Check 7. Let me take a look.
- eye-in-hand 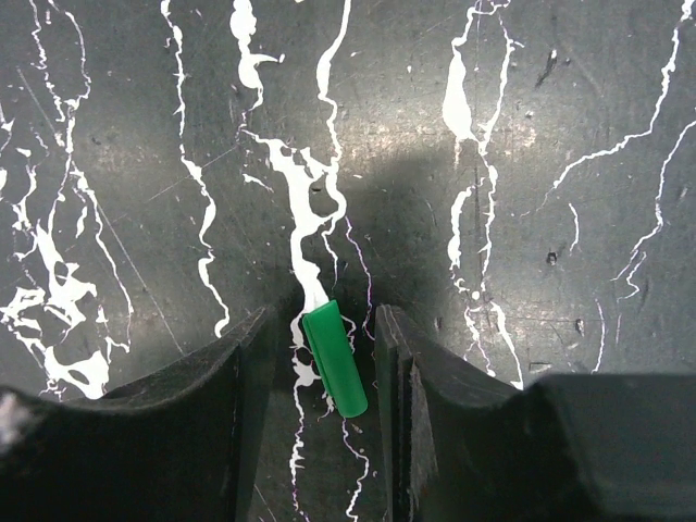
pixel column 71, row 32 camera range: 5.7 inches
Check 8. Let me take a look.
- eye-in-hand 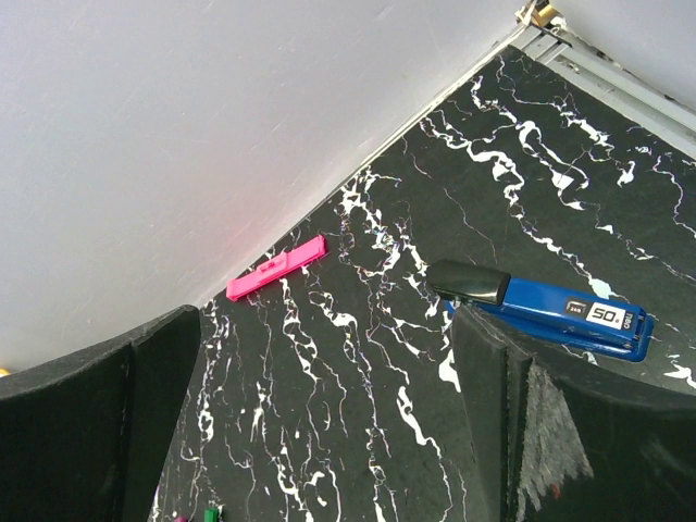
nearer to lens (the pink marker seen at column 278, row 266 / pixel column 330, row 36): Pixel column 330, row 36
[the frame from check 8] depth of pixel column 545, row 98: 16.4 inches
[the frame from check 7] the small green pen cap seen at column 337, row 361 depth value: 5.8 inches
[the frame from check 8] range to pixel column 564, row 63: 16.7 inches
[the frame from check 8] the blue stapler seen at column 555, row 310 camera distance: 11.1 inches
